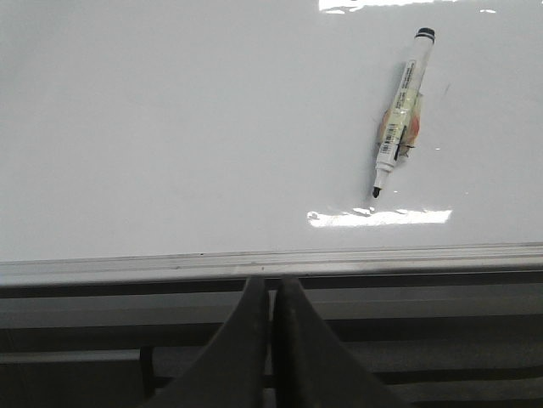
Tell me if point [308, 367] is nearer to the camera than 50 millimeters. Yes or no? No
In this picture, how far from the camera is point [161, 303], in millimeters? 336 millimeters
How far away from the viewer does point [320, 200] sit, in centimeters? 32.9 centimeters
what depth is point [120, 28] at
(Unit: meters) 0.360 meters
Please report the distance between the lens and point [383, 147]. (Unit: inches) 12.4 inches
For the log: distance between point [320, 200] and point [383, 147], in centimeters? 6.2 centimeters
